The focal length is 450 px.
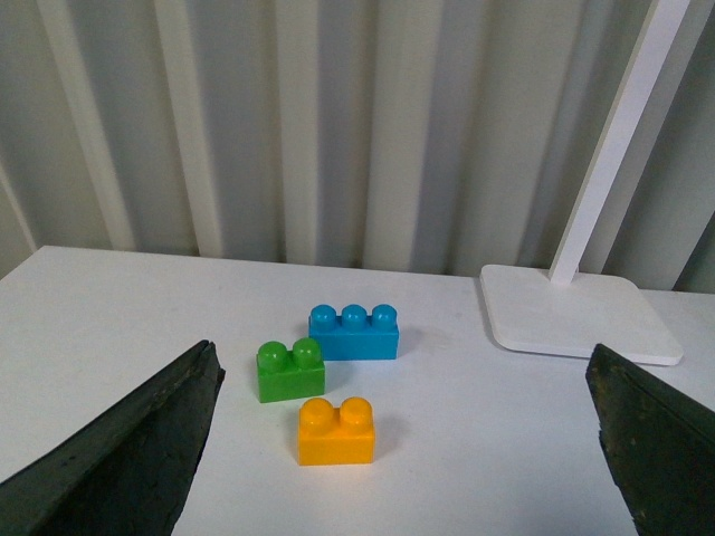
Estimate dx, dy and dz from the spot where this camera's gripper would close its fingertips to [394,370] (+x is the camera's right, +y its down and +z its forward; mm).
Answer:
(32, 86, 386)

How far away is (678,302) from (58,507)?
0.777 metres

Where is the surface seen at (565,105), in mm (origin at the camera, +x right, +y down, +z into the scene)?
(272, -220, 576)

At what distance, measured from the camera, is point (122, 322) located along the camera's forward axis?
53.4 cm

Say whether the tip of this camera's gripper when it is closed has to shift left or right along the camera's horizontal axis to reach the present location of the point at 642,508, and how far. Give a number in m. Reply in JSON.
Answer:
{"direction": "right", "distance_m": 0.043}

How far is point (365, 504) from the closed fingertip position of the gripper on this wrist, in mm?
308

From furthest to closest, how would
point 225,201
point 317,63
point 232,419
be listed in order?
1. point 225,201
2. point 317,63
3. point 232,419

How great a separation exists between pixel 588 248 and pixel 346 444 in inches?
18.91

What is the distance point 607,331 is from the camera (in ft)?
1.791

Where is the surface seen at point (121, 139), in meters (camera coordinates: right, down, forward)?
(-0.335, -0.193, 0.629)

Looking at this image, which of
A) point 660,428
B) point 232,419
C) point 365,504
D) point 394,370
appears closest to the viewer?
point 660,428

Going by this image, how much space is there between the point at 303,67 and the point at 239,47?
0.295 ft

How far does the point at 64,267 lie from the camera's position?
612 mm

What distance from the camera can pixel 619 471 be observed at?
0.287 feet

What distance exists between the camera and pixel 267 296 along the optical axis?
59.1 cm

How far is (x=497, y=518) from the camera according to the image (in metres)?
0.357

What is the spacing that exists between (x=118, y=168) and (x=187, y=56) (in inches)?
8.11

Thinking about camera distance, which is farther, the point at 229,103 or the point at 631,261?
the point at 631,261

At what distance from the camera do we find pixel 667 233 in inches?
25.18

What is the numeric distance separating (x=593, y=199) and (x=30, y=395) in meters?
0.648

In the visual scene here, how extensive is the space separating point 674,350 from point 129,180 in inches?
30.25

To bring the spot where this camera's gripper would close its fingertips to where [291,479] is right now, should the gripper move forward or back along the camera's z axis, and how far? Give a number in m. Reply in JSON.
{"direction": "forward", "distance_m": 0.272}

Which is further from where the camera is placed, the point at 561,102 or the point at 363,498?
the point at 561,102

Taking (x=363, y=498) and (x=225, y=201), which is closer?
(x=363, y=498)

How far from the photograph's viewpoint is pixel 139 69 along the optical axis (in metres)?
0.585

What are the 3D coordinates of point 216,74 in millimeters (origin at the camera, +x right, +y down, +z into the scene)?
(-179, -256, 566)

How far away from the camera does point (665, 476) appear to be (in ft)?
0.250
